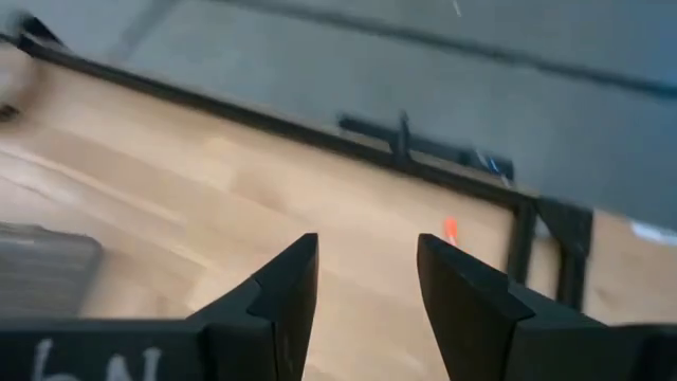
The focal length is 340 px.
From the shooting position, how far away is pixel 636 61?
4.388 ft

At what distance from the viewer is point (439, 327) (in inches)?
3.44

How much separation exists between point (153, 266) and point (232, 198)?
0.377 ft

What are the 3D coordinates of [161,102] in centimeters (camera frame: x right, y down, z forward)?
(-25.7, -12.9, 49.1)

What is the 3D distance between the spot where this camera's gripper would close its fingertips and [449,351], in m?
0.037

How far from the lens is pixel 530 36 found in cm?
142.5

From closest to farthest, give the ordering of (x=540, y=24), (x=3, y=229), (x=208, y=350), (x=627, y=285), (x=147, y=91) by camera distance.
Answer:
(x=208, y=350) → (x=627, y=285) → (x=3, y=229) → (x=147, y=91) → (x=540, y=24)

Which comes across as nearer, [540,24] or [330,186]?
[330,186]

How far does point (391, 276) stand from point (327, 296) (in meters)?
0.073

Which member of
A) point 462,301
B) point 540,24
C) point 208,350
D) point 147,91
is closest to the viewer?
point 208,350

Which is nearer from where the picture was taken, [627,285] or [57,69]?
[627,285]

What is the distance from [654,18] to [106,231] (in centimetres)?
204.9

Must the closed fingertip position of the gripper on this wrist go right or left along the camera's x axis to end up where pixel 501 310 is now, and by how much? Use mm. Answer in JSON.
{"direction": "right", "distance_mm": 19}

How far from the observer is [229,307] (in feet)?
0.200

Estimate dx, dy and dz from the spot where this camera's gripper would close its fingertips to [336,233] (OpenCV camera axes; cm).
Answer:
(-1.3, 2.9, 28.7)

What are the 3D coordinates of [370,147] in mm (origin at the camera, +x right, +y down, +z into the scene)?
(40, -56, 435)

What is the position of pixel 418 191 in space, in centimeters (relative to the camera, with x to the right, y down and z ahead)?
(9.6, -0.1, 41.6)

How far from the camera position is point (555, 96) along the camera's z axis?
48.94 inches

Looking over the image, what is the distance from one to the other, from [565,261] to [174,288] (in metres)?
0.419

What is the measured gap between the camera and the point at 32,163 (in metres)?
0.455

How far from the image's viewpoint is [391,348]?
1.115 feet

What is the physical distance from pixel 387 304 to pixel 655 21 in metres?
1.850

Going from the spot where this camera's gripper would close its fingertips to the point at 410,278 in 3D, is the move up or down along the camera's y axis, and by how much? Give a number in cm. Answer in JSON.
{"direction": "down", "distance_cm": 7.6}

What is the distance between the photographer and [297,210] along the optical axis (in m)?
0.411

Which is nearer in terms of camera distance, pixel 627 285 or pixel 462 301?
pixel 462 301

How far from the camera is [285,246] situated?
391mm

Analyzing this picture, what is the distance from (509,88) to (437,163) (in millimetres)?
1048
